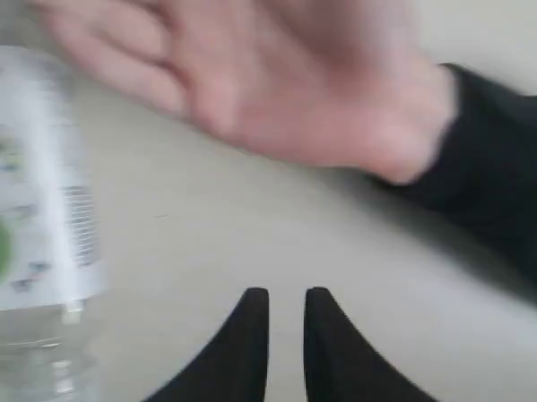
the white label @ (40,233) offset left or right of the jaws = 135 mm to the left.
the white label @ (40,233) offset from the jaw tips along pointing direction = 125 mm.
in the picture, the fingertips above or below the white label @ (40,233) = Below.
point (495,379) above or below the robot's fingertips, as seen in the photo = Below.
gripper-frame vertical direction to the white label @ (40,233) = Down.
